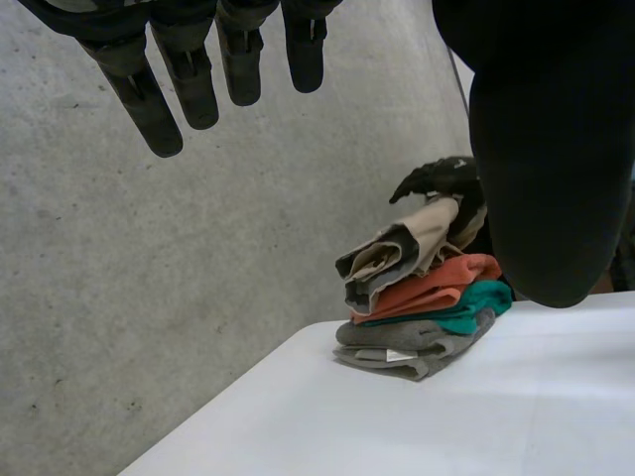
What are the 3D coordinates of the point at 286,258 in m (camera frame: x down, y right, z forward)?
(0.042, -0.079, 0.959)

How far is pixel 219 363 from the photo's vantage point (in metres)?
0.756

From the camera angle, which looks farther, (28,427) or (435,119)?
(435,119)

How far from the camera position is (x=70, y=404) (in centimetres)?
55.3

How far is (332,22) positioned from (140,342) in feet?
4.093

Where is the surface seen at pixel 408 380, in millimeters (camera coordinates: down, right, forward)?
(195, 126, 546)

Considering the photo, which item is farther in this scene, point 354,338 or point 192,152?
point 192,152

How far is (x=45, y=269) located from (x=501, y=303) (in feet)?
2.300

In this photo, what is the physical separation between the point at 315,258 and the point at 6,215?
667 mm

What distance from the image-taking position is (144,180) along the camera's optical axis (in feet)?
2.324

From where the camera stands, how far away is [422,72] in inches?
78.82

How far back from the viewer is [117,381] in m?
0.607

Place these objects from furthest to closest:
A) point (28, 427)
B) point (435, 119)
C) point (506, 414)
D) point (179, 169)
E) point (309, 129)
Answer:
point (435, 119) → point (309, 129) → point (179, 169) → point (28, 427) → point (506, 414)

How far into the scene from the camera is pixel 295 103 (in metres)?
1.111

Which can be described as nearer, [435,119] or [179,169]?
[179,169]

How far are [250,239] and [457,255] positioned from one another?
47.5cm

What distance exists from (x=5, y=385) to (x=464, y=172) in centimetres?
69.7

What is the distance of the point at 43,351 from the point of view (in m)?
0.540

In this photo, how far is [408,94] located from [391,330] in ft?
4.881

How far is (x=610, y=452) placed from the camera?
1.084 feet

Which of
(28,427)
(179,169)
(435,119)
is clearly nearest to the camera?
(28,427)

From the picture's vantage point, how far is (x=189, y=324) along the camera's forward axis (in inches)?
28.40

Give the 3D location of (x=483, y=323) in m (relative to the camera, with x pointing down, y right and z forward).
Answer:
(0.126, 0.252, 0.593)
